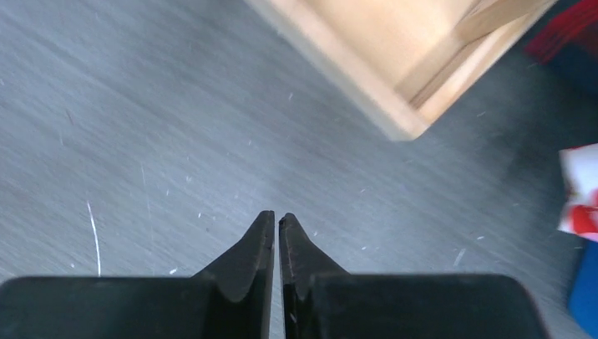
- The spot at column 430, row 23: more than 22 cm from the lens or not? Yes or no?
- yes
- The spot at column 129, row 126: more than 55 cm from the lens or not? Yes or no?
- no
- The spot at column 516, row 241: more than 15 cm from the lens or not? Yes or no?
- yes
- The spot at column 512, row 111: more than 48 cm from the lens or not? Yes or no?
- no
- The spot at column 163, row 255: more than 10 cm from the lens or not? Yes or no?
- yes
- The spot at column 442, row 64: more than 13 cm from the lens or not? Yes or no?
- yes
